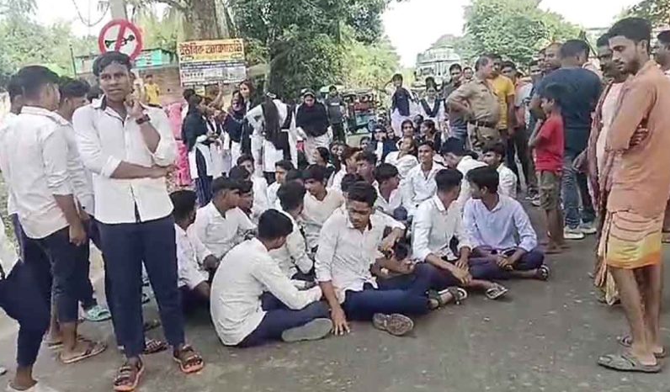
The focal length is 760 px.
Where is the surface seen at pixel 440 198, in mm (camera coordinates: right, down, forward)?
(730, 20, 5281)

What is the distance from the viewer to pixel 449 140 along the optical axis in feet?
24.1

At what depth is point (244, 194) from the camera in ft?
17.8

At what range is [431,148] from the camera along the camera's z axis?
6770 millimetres

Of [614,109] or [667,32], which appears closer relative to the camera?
[614,109]

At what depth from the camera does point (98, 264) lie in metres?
6.46

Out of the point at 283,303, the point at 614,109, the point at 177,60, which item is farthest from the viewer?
the point at 177,60

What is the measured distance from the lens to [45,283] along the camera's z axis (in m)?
4.48

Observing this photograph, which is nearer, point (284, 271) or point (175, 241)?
point (175, 241)

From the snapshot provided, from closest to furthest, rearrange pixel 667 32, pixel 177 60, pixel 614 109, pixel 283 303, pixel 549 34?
pixel 614 109 < pixel 283 303 < pixel 667 32 < pixel 177 60 < pixel 549 34

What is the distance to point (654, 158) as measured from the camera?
350 centimetres

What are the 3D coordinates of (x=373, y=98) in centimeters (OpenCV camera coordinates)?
(101, -257, 2005)

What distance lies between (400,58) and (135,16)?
90.9 feet

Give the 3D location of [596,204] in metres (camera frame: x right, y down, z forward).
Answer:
(1.66, 0.06, 4.85)

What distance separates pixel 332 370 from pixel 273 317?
59cm

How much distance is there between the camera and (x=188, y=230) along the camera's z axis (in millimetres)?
5093

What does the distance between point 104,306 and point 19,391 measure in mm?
1506

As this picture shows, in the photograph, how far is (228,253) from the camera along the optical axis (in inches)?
175

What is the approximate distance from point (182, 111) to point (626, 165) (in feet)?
25.1

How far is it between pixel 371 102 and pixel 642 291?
15.8m

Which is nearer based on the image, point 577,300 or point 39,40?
point 577,300

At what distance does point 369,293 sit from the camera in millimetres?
4625

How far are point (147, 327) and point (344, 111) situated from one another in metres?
12.6
